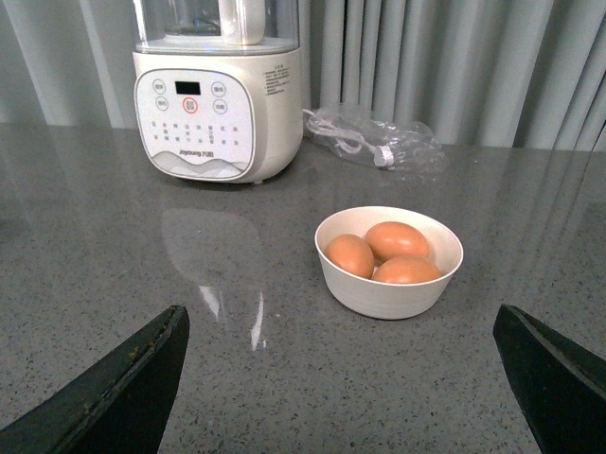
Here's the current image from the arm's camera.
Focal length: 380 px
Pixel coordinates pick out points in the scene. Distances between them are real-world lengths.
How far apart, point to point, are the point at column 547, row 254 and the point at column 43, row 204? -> ~58.0 centimeters
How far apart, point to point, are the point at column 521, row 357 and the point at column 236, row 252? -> ~31.0 centimeters
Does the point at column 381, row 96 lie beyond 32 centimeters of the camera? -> yes
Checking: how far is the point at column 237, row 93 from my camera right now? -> Depth: 41.4 centimeters.
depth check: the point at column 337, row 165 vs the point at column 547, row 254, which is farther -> The point at column 337, row 165 is further away.
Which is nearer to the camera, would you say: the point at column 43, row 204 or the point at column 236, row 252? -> The point at column 236, row 252 is the nearer one.
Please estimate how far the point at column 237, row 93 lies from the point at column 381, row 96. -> Straight line: 33.3 centimeters.
